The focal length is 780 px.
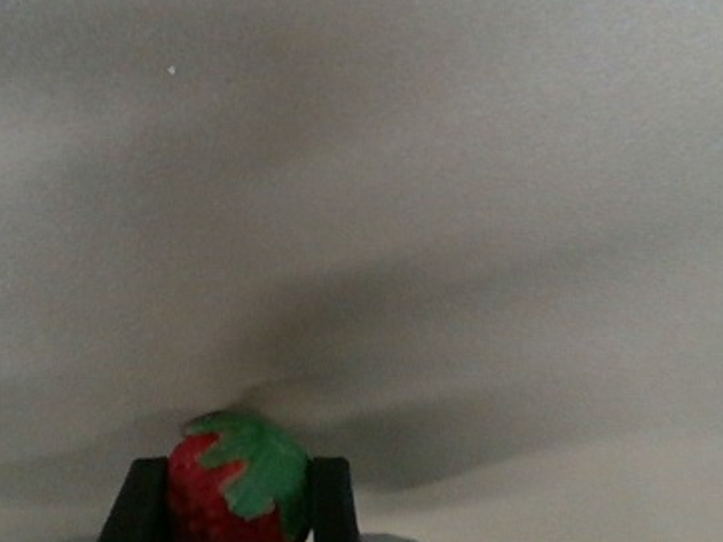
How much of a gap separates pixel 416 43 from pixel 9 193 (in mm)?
77

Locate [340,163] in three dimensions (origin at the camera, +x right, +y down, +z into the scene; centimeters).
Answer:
(-0.4, -1.9, 13.8)

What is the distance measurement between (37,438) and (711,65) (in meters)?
0.150

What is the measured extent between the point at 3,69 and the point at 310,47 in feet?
0.172

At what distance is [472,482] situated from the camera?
0.178 m

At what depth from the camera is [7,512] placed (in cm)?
17.2

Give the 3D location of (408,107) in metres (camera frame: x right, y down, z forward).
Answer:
(0.008, -0.029, 0.135)

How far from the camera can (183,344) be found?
0.506ft

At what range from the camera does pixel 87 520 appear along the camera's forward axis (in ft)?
0.574

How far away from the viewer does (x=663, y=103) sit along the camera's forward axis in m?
0.138

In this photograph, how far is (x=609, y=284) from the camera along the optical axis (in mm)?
156

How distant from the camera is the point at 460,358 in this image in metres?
0.161

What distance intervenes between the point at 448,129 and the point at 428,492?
0.279ft

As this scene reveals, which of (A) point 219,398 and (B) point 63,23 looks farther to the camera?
(A) point 219,398

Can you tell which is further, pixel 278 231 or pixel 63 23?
pixel 278 231

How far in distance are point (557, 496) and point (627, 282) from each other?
0.056 meters

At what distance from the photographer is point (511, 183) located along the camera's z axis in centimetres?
14.3

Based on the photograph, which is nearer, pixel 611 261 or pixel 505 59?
pixel 505 59

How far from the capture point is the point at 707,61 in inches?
5.34

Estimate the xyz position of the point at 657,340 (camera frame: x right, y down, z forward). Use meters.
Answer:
(0.059, 0.014, 0.164)
